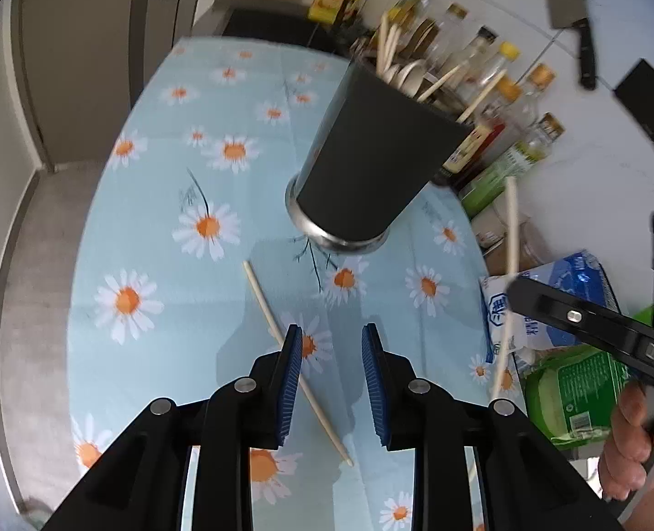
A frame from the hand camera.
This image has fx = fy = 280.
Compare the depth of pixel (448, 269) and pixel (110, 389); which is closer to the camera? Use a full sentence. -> Between pixel (110, 389) and pixel (448, 269), the nearer to the camera turns out to be pixel (110, 389).
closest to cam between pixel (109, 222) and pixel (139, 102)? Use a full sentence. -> Of pixel (139, 102) and pixel (109, 222), the one nearer the lens is pixel (109, 222).
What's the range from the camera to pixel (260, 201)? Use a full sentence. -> Pixel (260, 201) lies at roughly 27.3 centimeters from the camera.
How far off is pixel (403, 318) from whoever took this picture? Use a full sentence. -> Seen from the camera, pixel (403, 318) lies at a depth of 26.7 centimeters.
